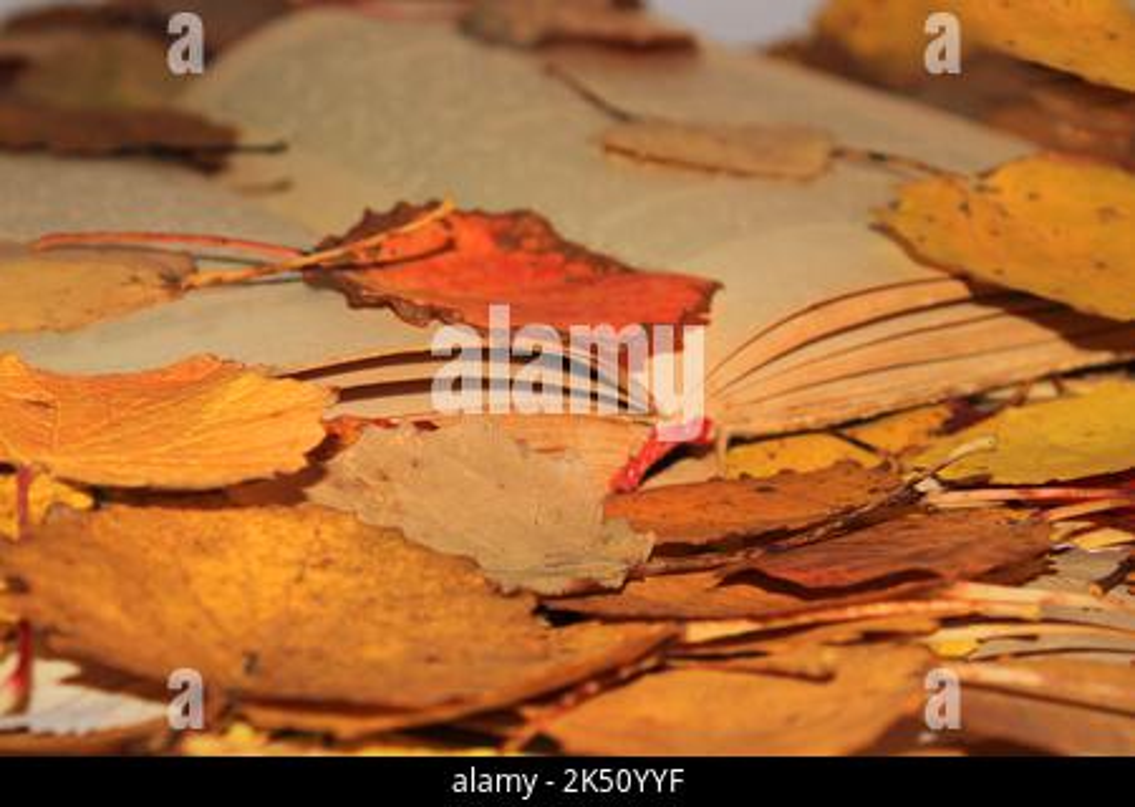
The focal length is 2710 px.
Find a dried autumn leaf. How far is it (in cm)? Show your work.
Location: (508, 276)
Endpoints: (321, 245), (710, 296)
Size in the image = sqrt((710 - 321)**2 + (296 - 245)**2) = 392 px
Physical size ~ 6.5 cm
Depth = focal length * physical size / size in the image = 2710 * 6.5 / 392 = 44.9 cm
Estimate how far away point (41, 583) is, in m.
0.357
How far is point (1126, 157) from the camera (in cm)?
47.0
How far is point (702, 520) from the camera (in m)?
0.400
